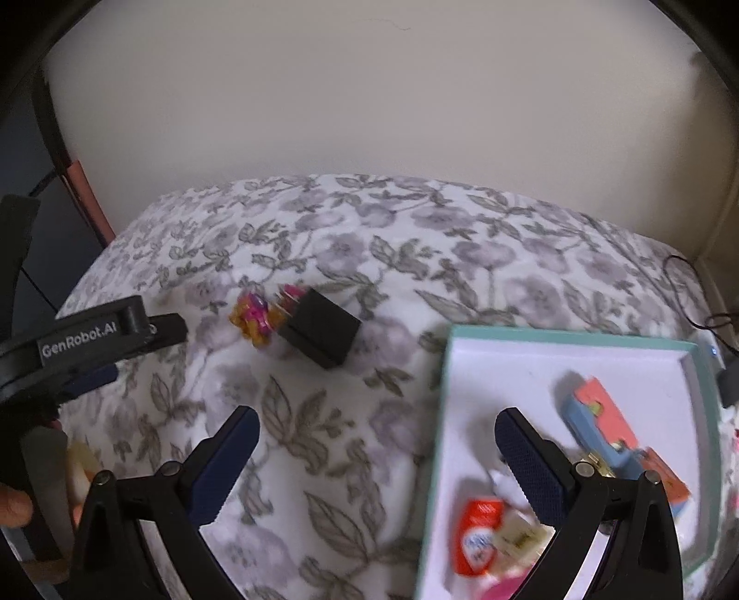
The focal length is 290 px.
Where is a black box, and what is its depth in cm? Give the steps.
Position in the image: (320, 333)
Opposite edges: (292, 311), (350, 350)
Apparent span = √((350 − 292)² + (350 − 311)²) = 70 px
Actual span ≈ 5.1 cm
Depth = focal length × actual span ÷ apparent span = 290 × 5.1 ÷ 70 = 21.1 cm
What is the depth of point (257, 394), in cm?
21.2
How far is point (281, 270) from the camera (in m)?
0.292
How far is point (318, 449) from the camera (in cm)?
18.4
